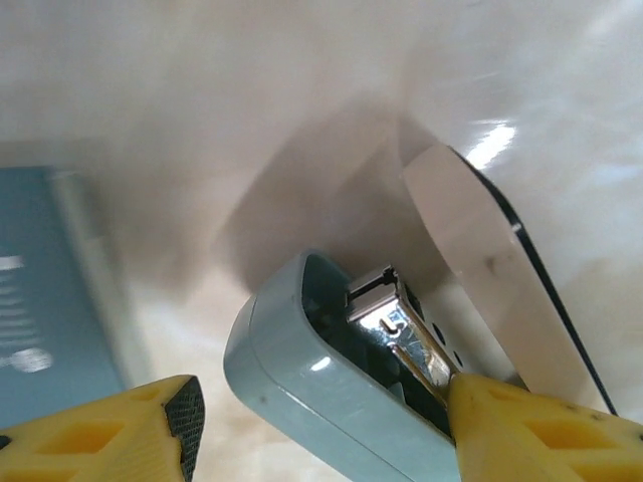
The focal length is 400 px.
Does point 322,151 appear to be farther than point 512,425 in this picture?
Yes

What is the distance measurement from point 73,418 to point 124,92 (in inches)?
2.60

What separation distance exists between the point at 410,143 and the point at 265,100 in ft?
0.113

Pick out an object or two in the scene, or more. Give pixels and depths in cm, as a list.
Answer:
- grey-blue stapler (292, 373): 7.9 cm

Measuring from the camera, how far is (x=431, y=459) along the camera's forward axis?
9.0 centimetres

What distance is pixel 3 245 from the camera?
8.4 centimetres

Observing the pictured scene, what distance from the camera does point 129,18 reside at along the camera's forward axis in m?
0.079

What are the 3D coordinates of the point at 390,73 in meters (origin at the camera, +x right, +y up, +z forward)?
(0.015, 0.037, 0.085)

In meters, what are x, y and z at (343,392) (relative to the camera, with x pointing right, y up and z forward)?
(0.004, -0.030, 0.080)

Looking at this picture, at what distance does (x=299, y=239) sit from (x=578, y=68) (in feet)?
0.244

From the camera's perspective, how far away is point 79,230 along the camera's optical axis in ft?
0.290

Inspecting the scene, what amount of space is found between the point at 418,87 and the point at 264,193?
0.043 metres

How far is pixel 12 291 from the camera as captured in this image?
0.089m

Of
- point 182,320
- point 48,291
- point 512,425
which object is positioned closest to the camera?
point 512,425

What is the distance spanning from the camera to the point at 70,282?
3.49 inches

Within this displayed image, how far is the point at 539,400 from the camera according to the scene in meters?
0.076

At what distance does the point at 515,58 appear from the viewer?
0.277ft

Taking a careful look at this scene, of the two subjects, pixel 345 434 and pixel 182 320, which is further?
pixel 182 320
